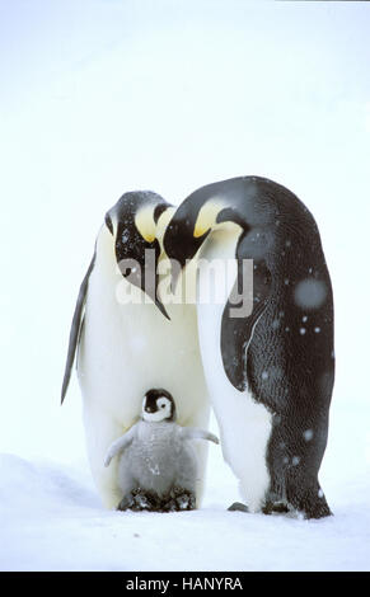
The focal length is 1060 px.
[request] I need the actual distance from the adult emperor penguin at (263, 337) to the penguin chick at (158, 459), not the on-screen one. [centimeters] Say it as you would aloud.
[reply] forty-eight centimetres
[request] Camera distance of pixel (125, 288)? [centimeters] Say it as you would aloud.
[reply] three hundred eight centimetres
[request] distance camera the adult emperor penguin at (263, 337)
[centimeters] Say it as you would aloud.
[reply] two hundred eighty-three centimetres
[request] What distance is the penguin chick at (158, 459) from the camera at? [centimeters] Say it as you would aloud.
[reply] two hundred ninety-nine centimetres
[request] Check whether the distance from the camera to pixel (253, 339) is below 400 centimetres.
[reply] yes
